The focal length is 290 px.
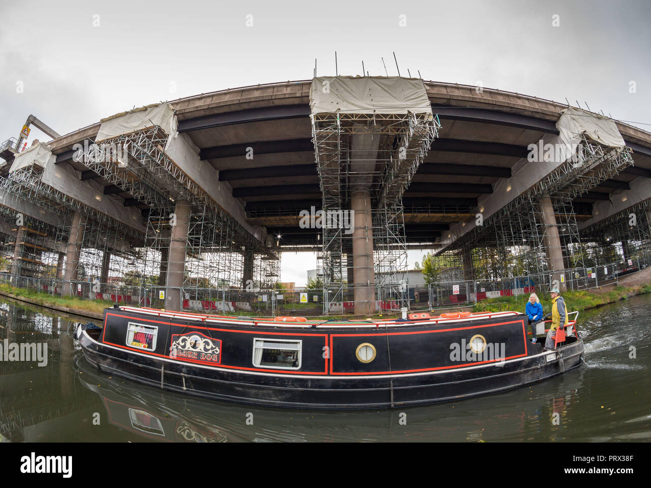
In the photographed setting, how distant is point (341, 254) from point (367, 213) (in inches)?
123

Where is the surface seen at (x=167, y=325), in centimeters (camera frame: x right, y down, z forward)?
(-394, 203, 719)

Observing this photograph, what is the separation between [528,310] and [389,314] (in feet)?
30.6

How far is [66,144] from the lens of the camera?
1935 cm

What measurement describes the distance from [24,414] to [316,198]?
21.1 meters

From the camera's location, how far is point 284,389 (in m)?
6.03

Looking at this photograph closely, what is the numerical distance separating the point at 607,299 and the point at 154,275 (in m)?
35.7

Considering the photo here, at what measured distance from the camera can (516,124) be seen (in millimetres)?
15734

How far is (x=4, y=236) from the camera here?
133 ft

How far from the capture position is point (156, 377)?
7062 millimetres

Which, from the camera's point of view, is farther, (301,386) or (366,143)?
(366,143)

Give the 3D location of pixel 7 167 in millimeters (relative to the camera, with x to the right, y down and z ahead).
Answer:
(-27797, -6663, 25296)

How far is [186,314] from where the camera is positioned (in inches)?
302

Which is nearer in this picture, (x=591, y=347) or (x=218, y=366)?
(x=218, y=366)

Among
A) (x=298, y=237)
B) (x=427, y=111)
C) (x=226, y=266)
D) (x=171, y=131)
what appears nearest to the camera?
(x=427, y=111)

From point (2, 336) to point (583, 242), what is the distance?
5255 centimetres

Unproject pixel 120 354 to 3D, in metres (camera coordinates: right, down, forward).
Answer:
(-5.42, 2.91, 7.63)

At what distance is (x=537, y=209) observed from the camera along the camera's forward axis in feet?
70.8

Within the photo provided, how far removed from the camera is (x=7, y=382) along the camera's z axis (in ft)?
23.3

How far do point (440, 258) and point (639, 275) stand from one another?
25347 mm

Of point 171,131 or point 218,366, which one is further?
point 171,131

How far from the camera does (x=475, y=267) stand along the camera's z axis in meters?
32.8
